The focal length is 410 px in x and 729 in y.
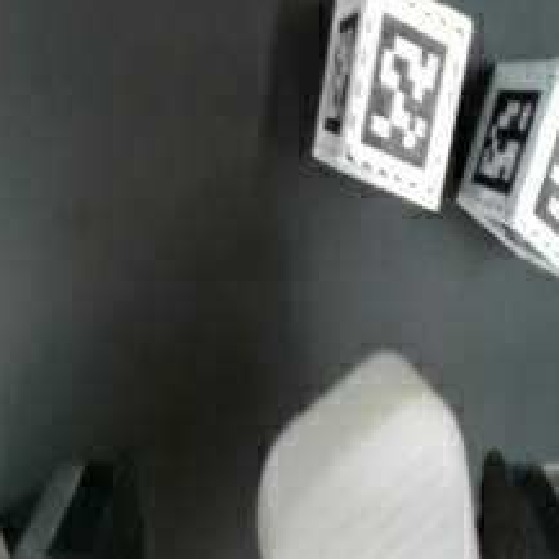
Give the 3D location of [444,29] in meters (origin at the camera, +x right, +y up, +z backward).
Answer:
(0.045, 0.038, -0.111)

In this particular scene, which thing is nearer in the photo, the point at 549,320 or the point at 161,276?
the point at 161,276

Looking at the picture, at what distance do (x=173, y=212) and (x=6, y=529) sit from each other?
0.282 feet

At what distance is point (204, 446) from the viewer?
149mm

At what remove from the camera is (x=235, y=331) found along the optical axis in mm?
145

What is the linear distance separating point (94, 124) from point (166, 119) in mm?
22

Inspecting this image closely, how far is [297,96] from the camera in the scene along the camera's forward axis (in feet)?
0.450

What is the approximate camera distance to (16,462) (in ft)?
0.458

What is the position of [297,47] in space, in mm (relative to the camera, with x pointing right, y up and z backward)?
(6, 43, -135)

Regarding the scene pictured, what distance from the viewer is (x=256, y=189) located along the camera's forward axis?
0.139 m

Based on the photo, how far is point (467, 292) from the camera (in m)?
0.157

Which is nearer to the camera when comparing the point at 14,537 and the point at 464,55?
the point at 464,55

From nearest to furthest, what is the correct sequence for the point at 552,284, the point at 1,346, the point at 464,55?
the point at 464,55, the point at 1,346, the point at 552,284

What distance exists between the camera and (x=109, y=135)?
0.427 ft

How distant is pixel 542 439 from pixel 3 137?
211mm

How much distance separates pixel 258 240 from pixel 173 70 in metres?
0.042

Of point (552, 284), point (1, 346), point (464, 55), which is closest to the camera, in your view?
point (464, 55)

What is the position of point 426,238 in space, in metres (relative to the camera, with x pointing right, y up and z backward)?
(0.055, 0.009, -0.151)

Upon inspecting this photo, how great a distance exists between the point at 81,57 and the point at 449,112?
110 millimetres

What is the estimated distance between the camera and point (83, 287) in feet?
0.443

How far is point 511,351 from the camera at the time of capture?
164 millimetres

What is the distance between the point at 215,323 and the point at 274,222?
2.9 cm

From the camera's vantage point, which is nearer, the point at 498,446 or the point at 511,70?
the point at 511,70
